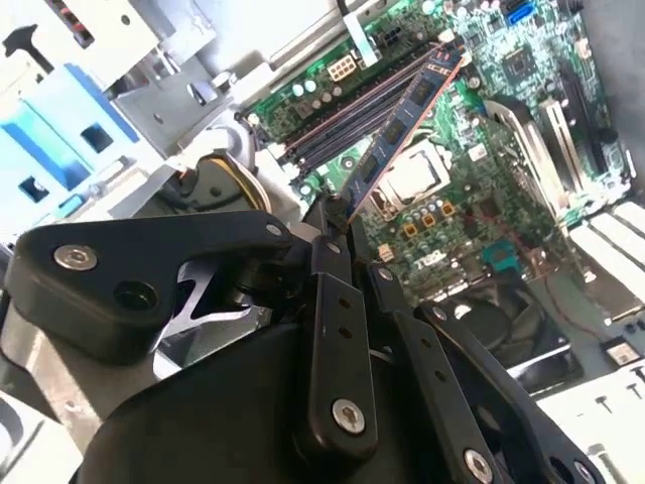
**camera to the ram seen at <403, 123> distance pls
(in inches)**
5.6 inches

**farther from camera: pixel <479, 139> than pixel <171, 53>? Return a boolean.**
true

**What's the length of the vector from the ram seen at <403, 123> to pixel <517, 125>, in inches?**
5.8 inches

